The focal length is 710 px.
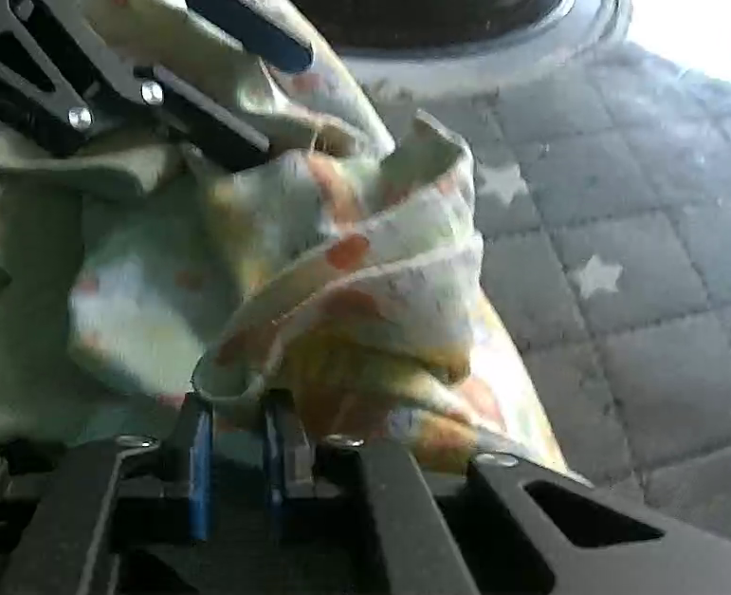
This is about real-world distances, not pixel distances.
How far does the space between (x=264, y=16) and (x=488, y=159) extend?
0.370ft

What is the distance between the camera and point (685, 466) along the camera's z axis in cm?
21.0

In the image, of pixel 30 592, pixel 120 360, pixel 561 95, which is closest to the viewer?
pixel 30 592

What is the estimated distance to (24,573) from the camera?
2.34 inches

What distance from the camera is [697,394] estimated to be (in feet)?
0.739

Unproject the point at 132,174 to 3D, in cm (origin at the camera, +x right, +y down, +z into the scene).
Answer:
(-7.7, -4.1, 22.2)

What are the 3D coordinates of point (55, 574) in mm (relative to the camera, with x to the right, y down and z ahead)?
(-29, 28, 60)

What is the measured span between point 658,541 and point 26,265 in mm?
217

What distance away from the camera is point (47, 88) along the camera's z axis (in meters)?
0.188

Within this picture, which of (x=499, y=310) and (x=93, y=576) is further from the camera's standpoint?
(x=499, y=310)

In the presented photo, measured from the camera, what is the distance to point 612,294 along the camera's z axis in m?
0.253

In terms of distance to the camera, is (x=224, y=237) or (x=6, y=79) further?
(x=224, y=237)

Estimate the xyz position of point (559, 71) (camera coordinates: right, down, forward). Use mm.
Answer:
(103, -112, 341)

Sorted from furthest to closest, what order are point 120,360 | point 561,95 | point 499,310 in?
point 561,95
point 499,310
point 120,360

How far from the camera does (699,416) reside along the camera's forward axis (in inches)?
8.67

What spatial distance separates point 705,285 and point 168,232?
0.662ft

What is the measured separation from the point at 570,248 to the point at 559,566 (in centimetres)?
21.3

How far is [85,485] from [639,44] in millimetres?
375

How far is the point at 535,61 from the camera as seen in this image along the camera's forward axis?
1.141ft

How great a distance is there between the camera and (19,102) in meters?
0.183

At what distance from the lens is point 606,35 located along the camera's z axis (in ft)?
1.195

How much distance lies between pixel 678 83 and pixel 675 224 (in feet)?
0.359
